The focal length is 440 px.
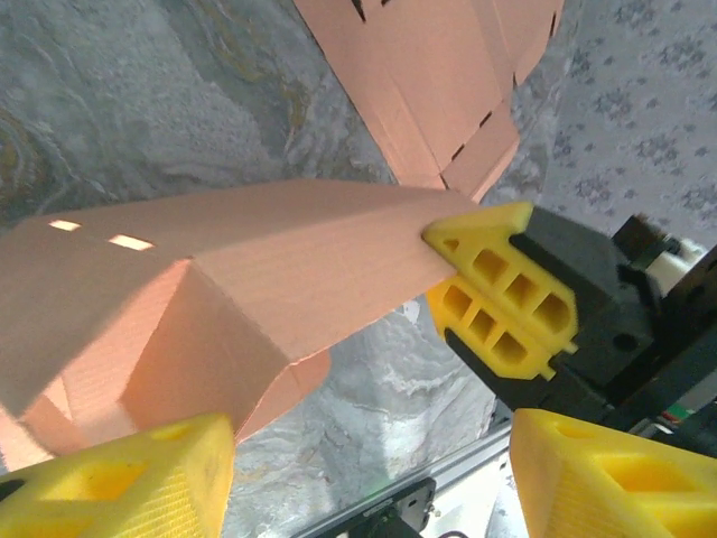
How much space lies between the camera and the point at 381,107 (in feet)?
1.10

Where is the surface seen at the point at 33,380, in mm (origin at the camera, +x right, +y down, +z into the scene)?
(-67, 22, 88)

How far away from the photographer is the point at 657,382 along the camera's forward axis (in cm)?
11.6

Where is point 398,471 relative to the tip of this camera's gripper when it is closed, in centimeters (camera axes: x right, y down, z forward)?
(3.7, 18.7, 39.0)

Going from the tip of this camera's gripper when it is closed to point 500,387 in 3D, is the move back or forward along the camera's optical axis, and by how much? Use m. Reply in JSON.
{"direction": "forward", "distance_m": 0.053}

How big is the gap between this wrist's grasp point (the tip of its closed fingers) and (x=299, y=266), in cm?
4.7

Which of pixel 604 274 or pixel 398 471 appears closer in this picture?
pixel 604 274

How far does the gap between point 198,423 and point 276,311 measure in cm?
2.9

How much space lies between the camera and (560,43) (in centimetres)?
51.3

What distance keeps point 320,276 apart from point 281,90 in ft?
0.67

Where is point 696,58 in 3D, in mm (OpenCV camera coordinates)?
(402, -255, 526)

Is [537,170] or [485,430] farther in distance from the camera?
[485,430]

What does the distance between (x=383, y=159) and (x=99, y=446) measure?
312 mm

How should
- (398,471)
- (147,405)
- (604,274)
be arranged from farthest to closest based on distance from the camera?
(398,471), (604,274), (147,405)

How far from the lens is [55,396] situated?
0.09 metres

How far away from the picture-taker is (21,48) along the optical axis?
18.9 cm

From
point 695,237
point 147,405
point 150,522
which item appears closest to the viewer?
point 150,522

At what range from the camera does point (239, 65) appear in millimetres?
257

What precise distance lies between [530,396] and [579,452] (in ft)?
0.24

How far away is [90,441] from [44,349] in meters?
0.02

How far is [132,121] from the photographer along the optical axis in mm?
225

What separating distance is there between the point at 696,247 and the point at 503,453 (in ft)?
1.87

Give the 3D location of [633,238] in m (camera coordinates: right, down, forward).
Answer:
(0.125, -0.015, 0.202)

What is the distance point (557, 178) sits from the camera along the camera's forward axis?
2.112 ft

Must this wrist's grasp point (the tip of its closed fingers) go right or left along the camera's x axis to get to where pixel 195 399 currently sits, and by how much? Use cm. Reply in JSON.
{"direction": "left", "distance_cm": 3.9}

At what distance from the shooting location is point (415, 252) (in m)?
0.15

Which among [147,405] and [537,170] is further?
[537,170]
